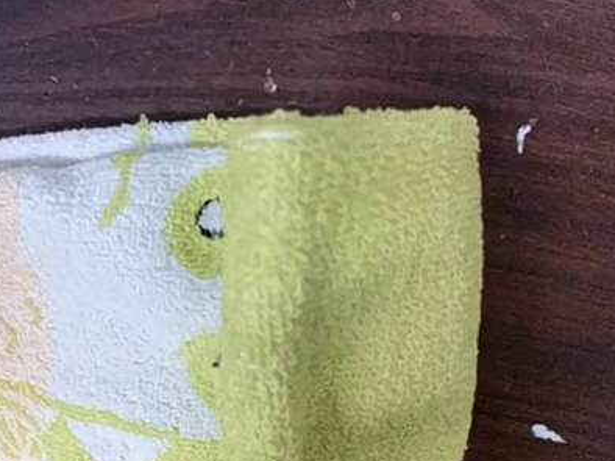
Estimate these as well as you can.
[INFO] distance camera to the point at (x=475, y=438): 4.5 inches
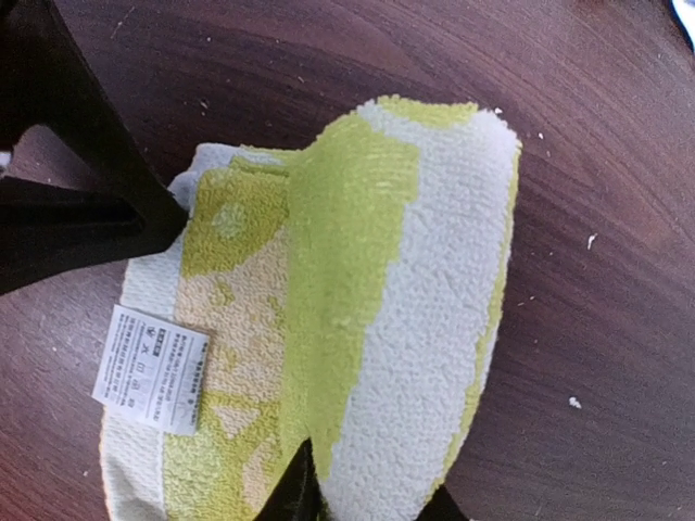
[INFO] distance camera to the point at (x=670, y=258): 5.6 inches
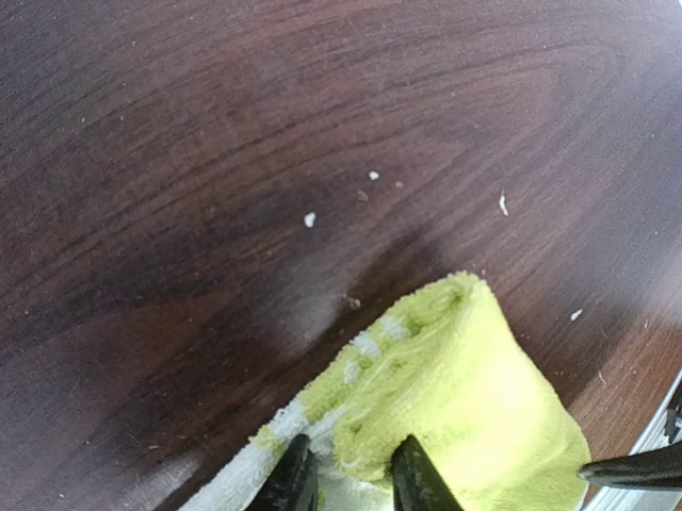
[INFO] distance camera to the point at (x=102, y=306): 2.9 inches
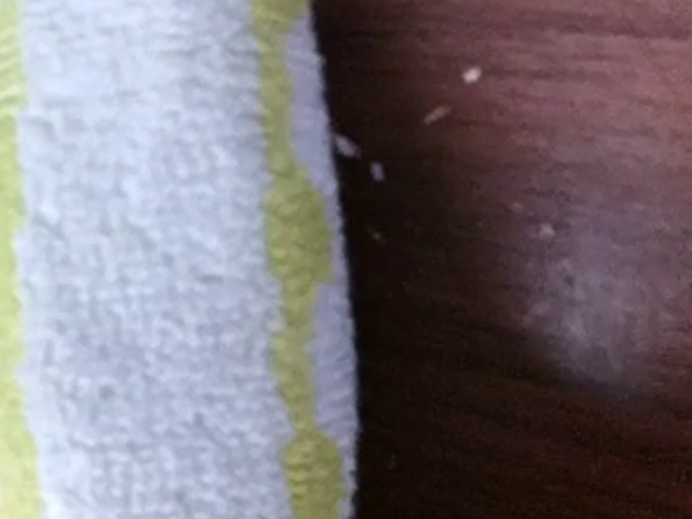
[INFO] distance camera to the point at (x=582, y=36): 2.7 inches
